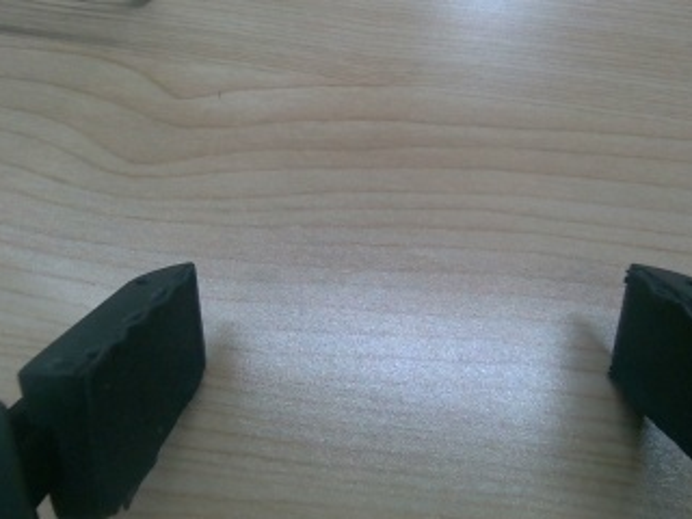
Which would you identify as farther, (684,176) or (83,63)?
(83,63)

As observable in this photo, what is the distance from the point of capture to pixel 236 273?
113mm

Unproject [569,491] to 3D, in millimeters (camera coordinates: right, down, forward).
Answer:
(44, 45, 89)

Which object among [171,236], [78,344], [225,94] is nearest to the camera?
[78,344]

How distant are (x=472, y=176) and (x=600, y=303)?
4.5 cm

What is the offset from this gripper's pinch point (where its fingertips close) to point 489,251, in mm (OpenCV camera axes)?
(21, -8, 2)

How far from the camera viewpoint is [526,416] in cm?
9.6

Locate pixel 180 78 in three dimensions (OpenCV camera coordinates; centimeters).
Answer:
(-5.0, -5.5, 14.4)

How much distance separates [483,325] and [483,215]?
0.030 m

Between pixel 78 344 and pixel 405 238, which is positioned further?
pixel 405 238

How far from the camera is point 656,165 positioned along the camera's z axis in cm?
12.4

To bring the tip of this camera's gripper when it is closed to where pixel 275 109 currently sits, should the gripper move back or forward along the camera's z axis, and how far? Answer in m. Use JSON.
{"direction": "forward", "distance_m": 0.025}

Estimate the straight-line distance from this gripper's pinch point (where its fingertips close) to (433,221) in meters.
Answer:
0.019

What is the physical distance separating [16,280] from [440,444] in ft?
0.342

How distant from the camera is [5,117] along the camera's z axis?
0.139 m

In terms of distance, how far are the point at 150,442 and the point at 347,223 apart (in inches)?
2.62

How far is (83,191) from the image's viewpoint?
0.126m

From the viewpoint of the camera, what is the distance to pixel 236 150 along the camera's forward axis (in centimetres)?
13.1

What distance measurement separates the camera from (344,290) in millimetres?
110

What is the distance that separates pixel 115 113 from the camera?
0.138 m

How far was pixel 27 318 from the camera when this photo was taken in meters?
0.110

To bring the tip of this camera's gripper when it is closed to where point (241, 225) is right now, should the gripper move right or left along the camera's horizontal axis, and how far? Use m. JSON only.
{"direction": "left", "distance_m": 0.040}

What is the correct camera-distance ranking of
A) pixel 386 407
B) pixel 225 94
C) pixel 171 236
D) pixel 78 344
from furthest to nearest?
pixel 225 94 > pixel 171 236 > pixel 386 407 > pixel 78 344

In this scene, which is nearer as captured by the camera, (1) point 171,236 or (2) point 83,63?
(1) point 171,236

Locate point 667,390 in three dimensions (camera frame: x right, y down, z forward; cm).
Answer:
(5.2, 2.1, 7.3)

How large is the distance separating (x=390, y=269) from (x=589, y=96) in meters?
0.084

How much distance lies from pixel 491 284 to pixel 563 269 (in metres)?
0.018
